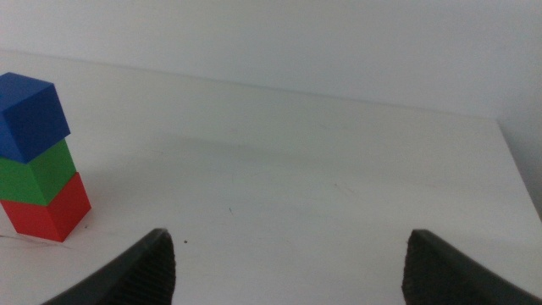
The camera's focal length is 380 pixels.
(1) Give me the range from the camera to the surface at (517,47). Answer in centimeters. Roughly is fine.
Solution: About 53 cm from the camera.
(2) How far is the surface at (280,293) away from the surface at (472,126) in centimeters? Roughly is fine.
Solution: Roughly 41 cm in a straight line.
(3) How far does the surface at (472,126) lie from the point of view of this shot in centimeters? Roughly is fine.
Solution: Roughly 58 cm from the viewpoint.
